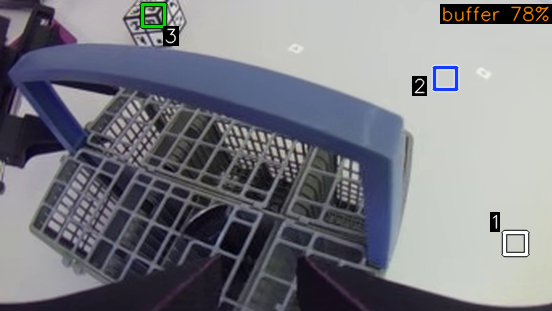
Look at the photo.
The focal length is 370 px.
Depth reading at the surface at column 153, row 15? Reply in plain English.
Maybe 45.0 centimetres.
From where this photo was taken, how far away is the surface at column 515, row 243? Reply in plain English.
Estimated at 26.5 centimetres.
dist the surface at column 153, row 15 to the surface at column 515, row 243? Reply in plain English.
About 49.5 centimetres, straight-line.
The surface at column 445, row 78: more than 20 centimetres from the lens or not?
yes
